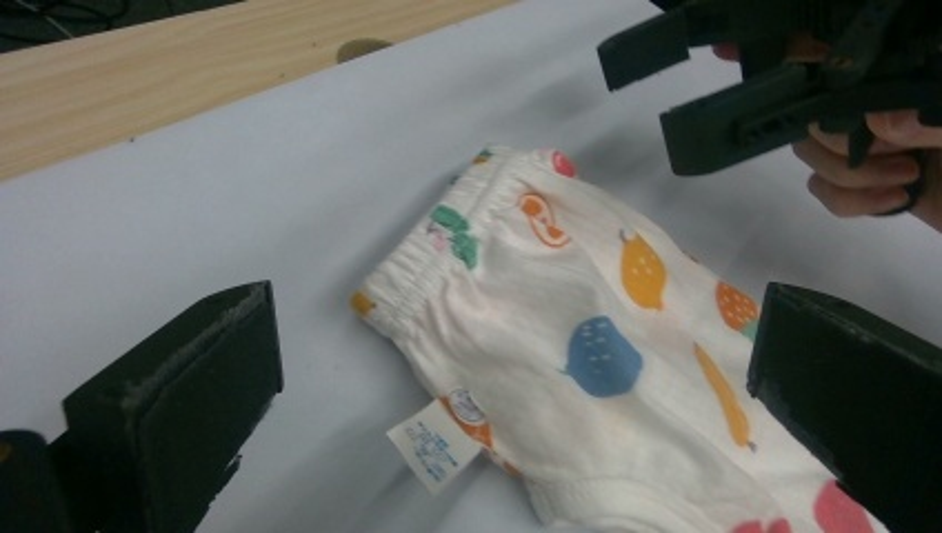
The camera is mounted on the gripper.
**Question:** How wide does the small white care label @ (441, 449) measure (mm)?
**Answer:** approximately 21 mm

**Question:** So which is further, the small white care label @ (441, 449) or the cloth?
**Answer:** the cloth

